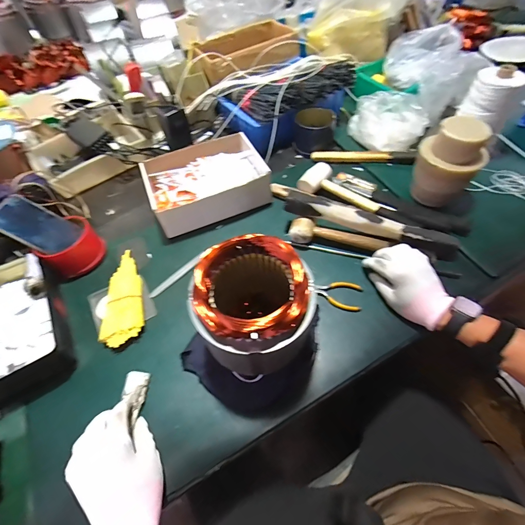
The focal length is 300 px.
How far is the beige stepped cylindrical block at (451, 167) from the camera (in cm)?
56.2
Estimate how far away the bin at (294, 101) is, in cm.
77.2
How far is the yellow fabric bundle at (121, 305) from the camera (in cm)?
53.1
